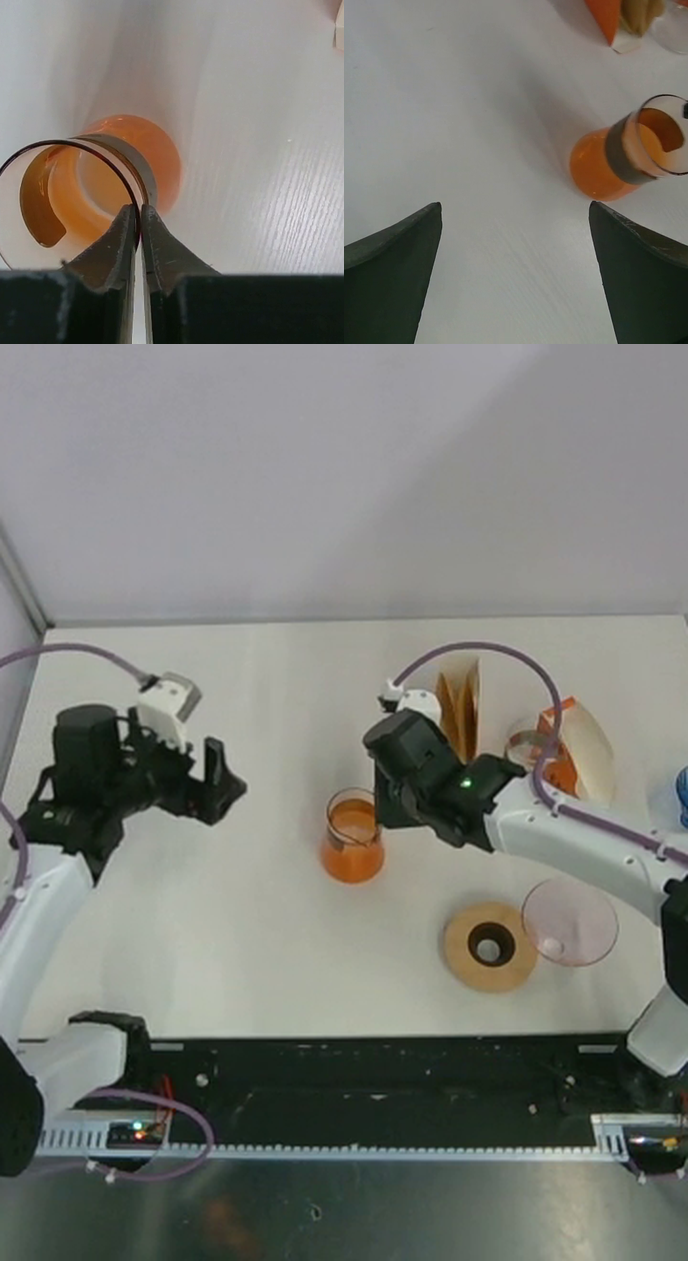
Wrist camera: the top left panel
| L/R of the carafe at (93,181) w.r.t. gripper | left |
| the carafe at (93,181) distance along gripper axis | 68 millimeters |
